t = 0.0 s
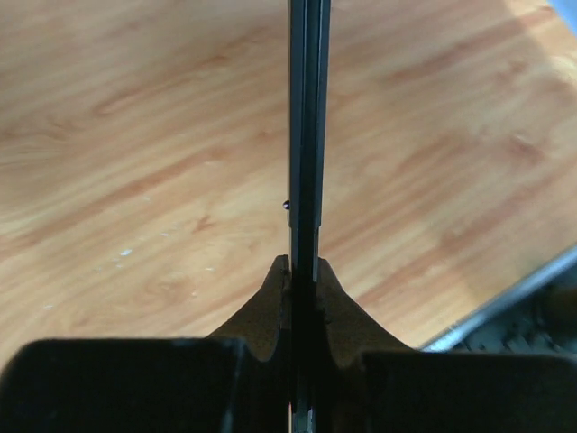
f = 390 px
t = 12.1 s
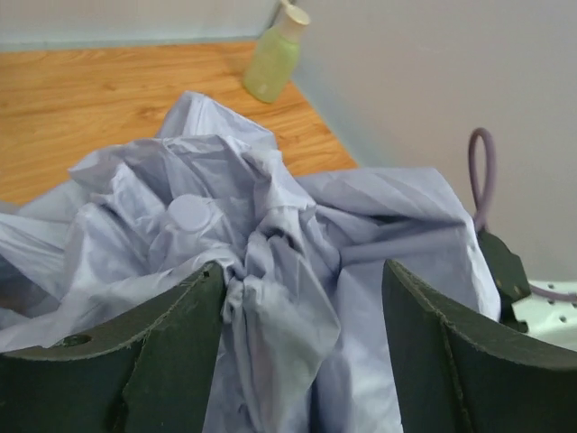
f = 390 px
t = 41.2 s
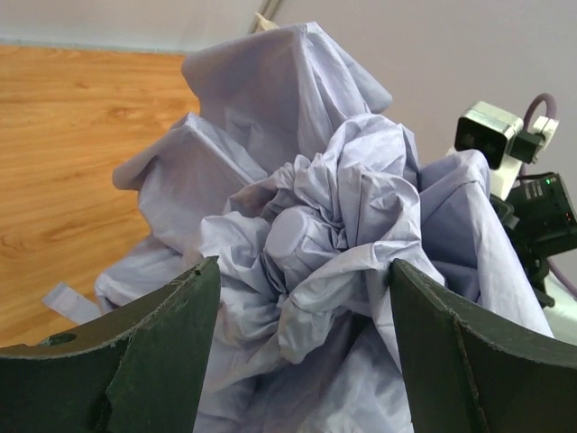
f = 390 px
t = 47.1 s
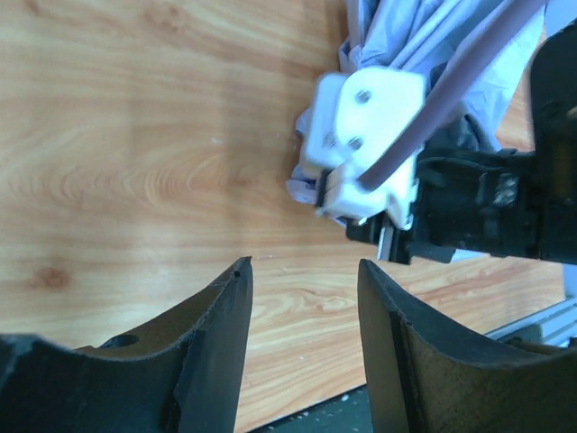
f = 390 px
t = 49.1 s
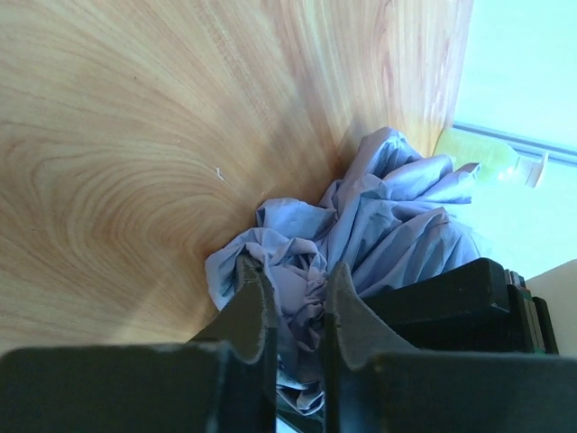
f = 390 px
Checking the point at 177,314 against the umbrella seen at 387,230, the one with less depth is the point at 177,314.
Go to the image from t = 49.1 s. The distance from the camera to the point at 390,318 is 16.7 centimeters.
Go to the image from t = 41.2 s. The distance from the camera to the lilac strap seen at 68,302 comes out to 45.1 centimeters.
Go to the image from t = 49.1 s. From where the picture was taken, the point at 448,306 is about 15.1 centimeters away.
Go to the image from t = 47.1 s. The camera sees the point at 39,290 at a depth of 20.1 centimeters.
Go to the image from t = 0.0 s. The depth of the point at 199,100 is 41.7 centimeters.
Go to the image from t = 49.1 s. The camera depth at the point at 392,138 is 24.7 centimeters.
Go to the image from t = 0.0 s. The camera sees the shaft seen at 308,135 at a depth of 7.8 centimeters.
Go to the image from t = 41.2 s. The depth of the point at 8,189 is 49.3 centimeters.
